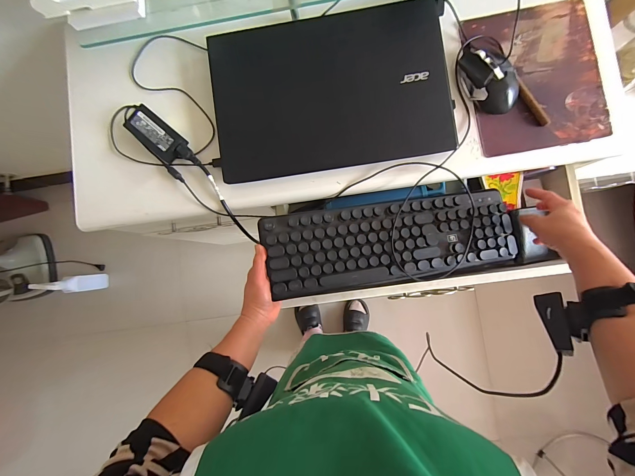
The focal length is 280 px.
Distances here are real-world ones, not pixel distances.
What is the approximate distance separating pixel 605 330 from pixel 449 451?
22.9 centimetres

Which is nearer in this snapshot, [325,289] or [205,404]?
[205,404]

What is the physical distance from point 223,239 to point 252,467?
2.861ft

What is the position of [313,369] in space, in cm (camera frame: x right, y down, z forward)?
(-0.7, 21.6, 46.2)

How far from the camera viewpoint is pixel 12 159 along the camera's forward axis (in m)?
1.077

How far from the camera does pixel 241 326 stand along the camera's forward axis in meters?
0.407

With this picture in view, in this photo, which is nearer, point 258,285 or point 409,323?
point 258,285

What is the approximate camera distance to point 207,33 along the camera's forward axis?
0.462 m

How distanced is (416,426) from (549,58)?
58.1 cm

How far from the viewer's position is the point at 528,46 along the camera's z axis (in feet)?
1.490

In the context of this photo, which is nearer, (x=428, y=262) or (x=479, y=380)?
(x=428, y=262)

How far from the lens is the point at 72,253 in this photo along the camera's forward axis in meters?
1.262

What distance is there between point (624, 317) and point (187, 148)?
60.5 centimetres

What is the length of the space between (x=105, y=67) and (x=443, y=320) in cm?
123.1

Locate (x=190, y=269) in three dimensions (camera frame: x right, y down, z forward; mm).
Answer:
(-564, 138, 1247)

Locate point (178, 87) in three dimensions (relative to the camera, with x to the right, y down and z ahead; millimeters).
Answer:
(-246, -266, 497)

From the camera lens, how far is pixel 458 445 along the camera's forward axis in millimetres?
205

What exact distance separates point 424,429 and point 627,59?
86.6 centimetres

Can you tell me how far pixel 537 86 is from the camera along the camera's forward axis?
448mm

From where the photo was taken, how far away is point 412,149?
0.491m

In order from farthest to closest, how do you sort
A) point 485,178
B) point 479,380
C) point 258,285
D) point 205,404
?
point 479,380
point 485,178
point 258,285
point 205,404

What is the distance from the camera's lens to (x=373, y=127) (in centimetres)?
51.7

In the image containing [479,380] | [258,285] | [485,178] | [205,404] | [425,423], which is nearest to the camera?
[425,423]
